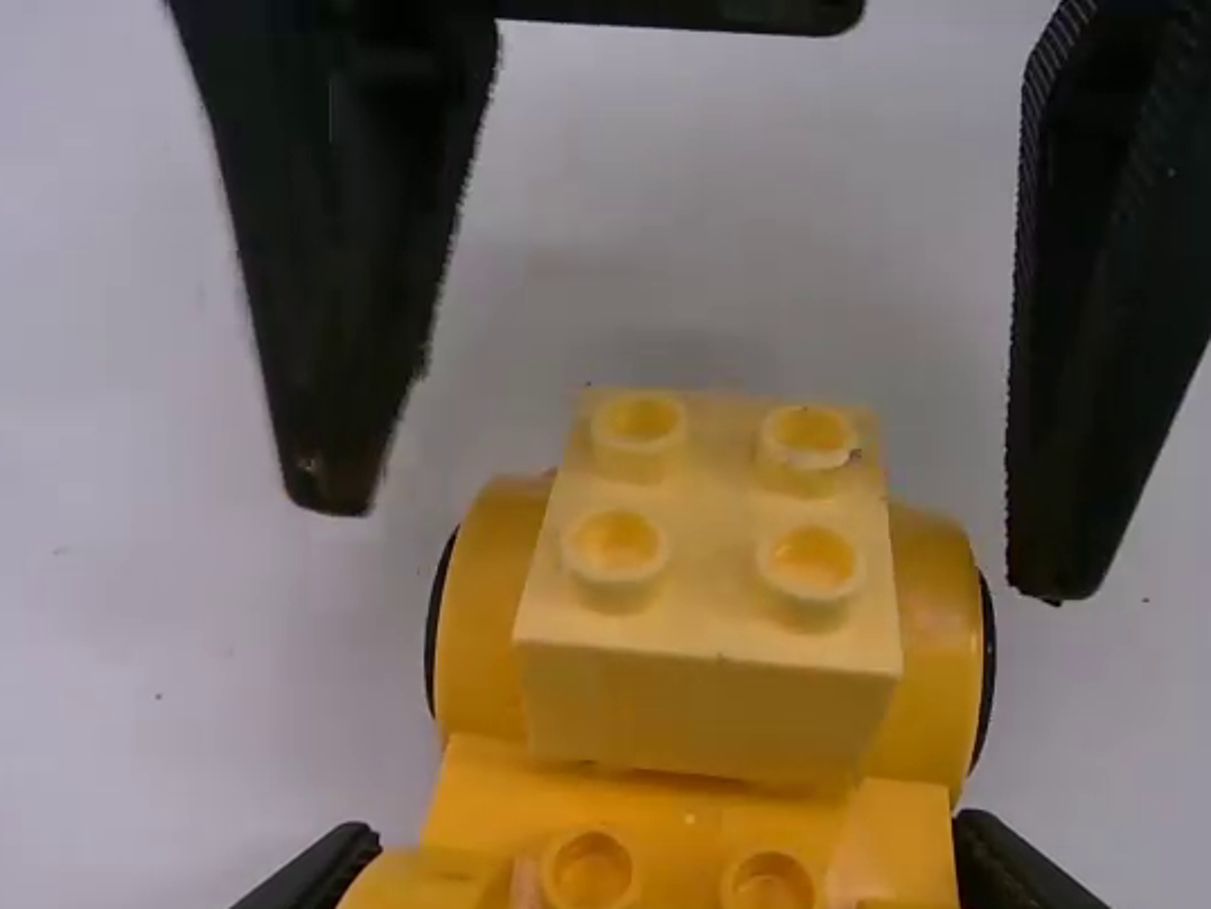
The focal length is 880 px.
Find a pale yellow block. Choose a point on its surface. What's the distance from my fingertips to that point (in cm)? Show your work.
Where the fingertips would meet: pixel (659, 867), depth ~ 9.5 cm
Pale yellow block: pixel (704, 592), depth ~ 7.5 cm
Forward = object depth - fingertip depth = 7.5 - 9.5 = -2.0 cm
Right of the fingertips ~ 0.4 cm
Down from the fingertips ~ -3.1 cm
Distance = sqrt(forward**2 + right**2 + down**2) = sqrt((-2.0)**2 + 0.4**2 + (-3.1)**2) = 3.7 cm
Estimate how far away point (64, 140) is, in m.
0.213
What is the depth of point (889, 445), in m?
0.145
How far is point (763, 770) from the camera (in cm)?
8.0
